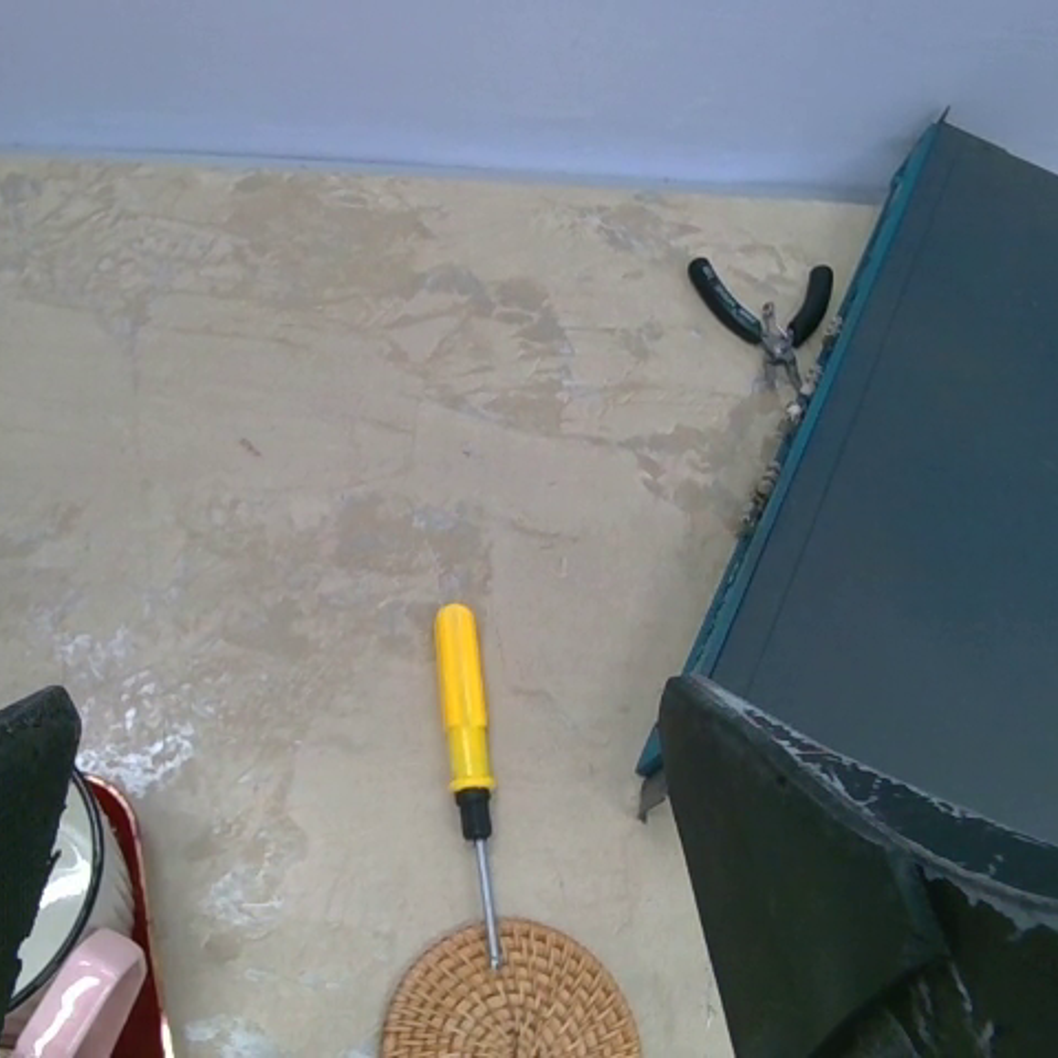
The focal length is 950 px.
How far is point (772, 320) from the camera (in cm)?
52.4
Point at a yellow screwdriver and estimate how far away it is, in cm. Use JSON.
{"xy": [459, 644], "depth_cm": 40.4}
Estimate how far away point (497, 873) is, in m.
0.377
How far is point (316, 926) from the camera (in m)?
0.360
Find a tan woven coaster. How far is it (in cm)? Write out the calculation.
Position in the image: (543, 1008)
Endpoints: (397, 988), (616, 988)
Apparent size = 616 - 397 = 219 px
True size ≈ 8.4 cm
Distance = focal length × true size / apparent size = 950 × 8.4 / 219 = 36.4 cm
